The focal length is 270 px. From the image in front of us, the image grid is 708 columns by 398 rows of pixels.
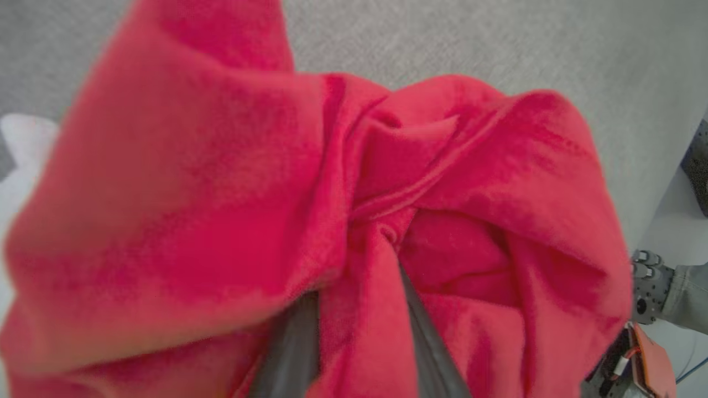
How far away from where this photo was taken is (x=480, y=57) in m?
0.127

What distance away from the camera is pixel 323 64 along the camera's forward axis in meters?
0.109

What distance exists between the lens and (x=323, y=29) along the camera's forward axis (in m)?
0.110

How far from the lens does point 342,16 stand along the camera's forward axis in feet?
0.365

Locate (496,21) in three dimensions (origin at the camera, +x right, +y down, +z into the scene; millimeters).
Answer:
(69, -82, 128)

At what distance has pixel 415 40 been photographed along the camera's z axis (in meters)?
0.116

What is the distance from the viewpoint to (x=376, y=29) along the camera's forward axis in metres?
0.113

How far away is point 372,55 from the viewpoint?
0.113 metres

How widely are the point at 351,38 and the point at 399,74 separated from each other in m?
0.025

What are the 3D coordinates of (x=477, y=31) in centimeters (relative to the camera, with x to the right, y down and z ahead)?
(5.8, -7.5, 12.4)

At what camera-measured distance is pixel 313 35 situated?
10.9cm

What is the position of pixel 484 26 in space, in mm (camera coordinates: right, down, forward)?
(62, -78, 126)

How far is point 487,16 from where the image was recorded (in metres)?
0.125
